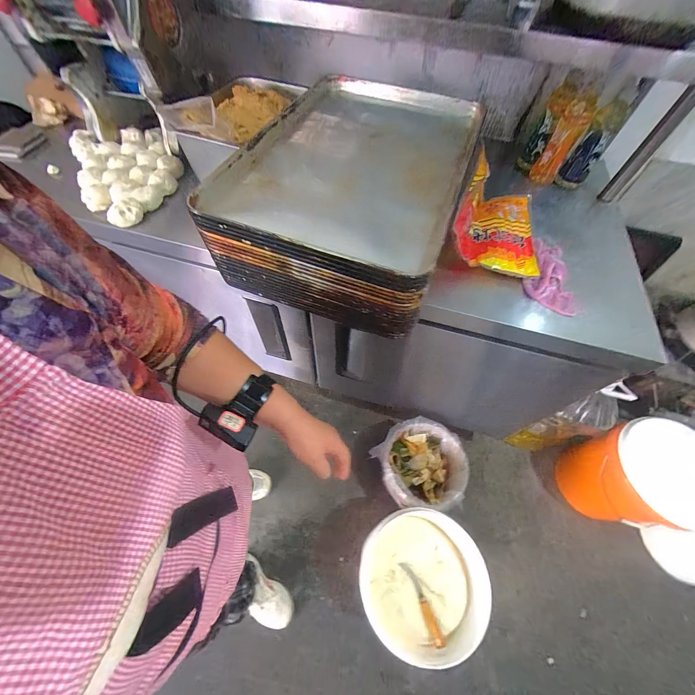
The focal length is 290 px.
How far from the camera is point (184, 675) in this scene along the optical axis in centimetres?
88.3

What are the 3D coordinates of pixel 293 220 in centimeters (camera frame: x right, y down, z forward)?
(-10.1, -23.8, 54.7)

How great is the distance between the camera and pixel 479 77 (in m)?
0.936

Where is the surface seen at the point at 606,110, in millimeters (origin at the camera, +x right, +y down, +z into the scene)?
(631, -578, 711)

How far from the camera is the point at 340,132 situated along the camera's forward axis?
2.102 ft

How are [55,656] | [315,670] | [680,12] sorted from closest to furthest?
[55,656]
[680,12]
[315,670]

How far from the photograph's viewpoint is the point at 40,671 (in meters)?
0.152

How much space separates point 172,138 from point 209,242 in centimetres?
48.2

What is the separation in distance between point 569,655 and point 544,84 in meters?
1.769

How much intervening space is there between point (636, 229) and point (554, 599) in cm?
138.9

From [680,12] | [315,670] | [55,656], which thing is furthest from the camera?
[315,670]

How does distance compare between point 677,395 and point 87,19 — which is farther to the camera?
point 677,395

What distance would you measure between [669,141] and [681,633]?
5.247ft

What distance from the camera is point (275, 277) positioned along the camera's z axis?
19.98 inches

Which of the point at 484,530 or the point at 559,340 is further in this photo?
the point at 484,530

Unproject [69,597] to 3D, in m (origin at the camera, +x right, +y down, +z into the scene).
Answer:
(-0.155, 0.140, 0.163)

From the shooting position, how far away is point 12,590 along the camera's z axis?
0.477ft

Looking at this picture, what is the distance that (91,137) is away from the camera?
82.6 cm

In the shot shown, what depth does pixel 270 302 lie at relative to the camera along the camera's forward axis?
78.5 centimetres

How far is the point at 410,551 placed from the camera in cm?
83.1

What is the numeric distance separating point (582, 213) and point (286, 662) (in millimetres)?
1619

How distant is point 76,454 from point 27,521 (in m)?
0.037
